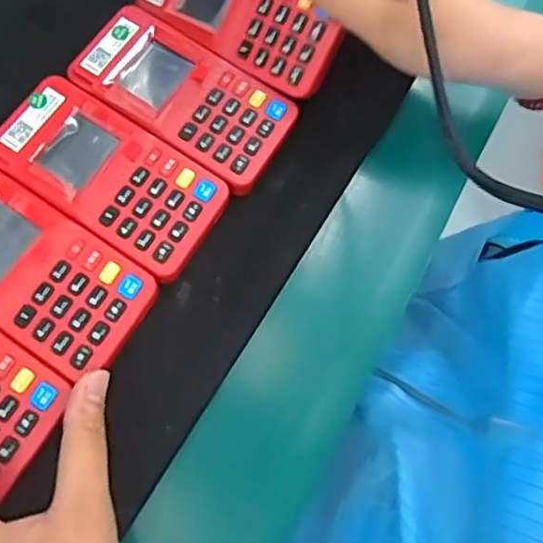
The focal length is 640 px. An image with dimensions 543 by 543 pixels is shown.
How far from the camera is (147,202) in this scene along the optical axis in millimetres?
327

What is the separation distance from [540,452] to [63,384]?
0.648 ft

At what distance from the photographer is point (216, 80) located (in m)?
0.349

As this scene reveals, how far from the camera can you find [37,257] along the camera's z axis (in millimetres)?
313

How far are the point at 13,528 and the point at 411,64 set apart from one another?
0.270m

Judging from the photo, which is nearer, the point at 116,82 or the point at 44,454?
the point at 44,454

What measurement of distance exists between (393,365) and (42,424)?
0.200m

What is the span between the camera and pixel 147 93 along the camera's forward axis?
0.341 m

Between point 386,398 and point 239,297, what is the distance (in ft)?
0.345

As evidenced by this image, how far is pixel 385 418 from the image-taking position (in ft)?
1.197

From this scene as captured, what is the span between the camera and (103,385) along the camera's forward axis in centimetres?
30.2

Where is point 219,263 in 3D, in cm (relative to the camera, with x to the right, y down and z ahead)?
(-2.9, -0.7, 34.2)

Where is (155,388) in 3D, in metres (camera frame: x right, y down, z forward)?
(-0.058, 0.054, 0.325)

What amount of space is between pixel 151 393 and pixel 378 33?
209mm

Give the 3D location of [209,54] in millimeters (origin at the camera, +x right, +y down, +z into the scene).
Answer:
(-37, -125, 351)

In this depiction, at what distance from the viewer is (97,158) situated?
0.328 meters

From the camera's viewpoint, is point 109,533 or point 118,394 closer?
point 109,533

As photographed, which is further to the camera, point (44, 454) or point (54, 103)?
point (54, 103)

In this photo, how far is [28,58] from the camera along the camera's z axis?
1.249 feet

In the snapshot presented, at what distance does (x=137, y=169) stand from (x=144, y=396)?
11.3 cm

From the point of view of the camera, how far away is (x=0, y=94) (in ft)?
1.242
